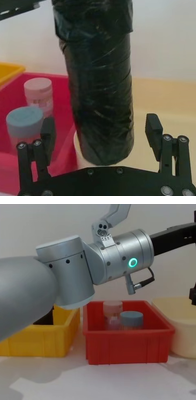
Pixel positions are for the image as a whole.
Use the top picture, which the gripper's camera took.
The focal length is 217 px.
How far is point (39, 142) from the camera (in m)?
0.131
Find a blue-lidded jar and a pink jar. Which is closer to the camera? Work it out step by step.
Blue-lidded jar: pixel (25, 119), depth: about 28.7 cm
Pink jar: pixel (37, 92), depth: about 37.1 cm
Depths: 28.7 < 37.1
Closer: blue-lidded jar
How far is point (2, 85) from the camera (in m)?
0.409
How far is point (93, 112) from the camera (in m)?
0.140
